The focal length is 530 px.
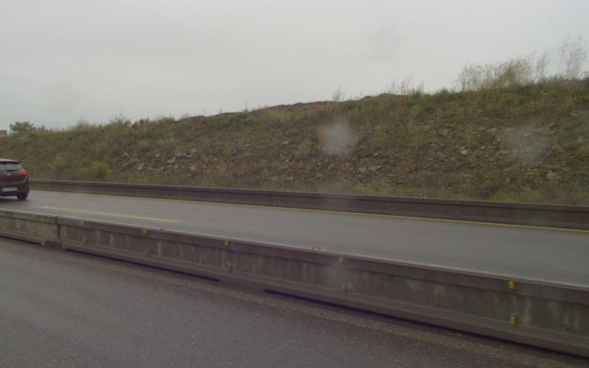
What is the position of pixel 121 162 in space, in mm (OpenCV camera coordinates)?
(-10874, -1277, 32198)

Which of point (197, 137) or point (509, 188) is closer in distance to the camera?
point (509, 188)

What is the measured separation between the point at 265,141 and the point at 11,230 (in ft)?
62.0

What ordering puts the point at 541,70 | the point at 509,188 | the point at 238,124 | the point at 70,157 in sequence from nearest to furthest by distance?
1. the point at 509,188
2. the point at 541,70
3. the point at 238,124
4. the point at 70,157

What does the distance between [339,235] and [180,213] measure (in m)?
5.37

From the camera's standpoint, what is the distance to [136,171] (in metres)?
29.8

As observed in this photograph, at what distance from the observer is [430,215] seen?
41.1 feet

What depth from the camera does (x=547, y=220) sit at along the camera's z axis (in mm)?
11216

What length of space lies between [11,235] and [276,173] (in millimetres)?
15330

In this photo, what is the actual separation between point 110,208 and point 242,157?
1180 cm

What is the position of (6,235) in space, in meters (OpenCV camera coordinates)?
(-5.25, 0.93, 9.15)

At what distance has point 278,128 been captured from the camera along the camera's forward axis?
2839 cm

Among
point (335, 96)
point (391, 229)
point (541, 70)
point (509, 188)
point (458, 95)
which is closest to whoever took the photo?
point (391, 229)

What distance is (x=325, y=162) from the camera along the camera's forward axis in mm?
23539

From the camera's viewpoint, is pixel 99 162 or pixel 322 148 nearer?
pixel 322 148

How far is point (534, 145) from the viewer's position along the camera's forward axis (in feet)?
64.1

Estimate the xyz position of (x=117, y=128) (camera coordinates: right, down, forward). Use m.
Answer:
(-13.05, -3.93, 37.50)

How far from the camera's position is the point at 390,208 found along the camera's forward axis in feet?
43.0

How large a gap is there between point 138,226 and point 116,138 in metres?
25.5

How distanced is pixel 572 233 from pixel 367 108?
16.2 meters

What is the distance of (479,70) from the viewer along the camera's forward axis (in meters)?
24.4

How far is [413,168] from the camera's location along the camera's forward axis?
20.7 metres

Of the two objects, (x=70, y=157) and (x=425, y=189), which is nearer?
(x=425, y=189)
